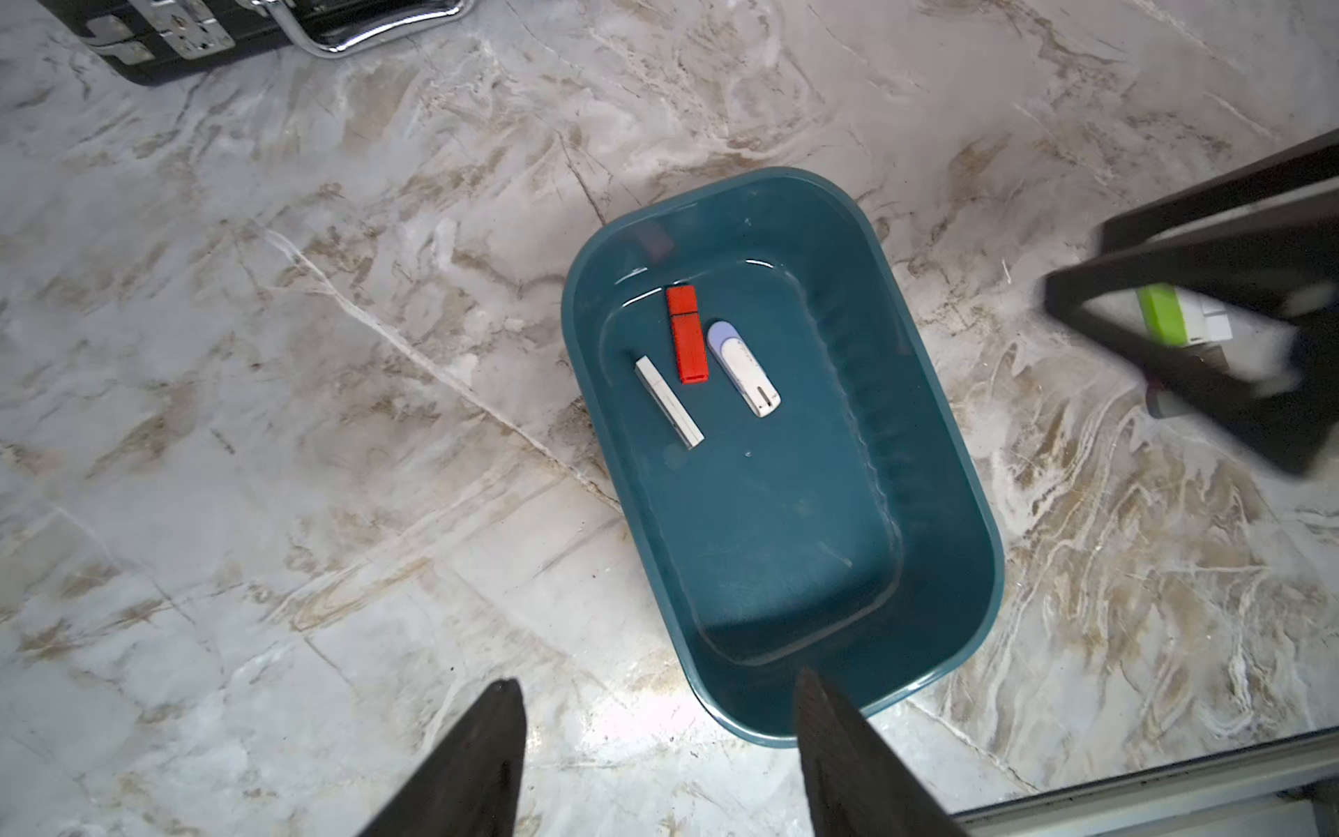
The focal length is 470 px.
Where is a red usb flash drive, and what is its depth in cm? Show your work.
Location: (690, 350)
Endpoints: (679, 285), (695, 382)
Span in pixels = sqrt((695 - 679)^2 + (382 - 285)^2) = 98 px
Real span: about 5.4 cm
Distance = focal length * real span / span in pixels = 470 * 5.4 / 98 = 25.9 cm
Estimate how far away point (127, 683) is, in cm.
23.9
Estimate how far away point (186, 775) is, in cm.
23.7
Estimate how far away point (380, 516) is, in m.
0.260
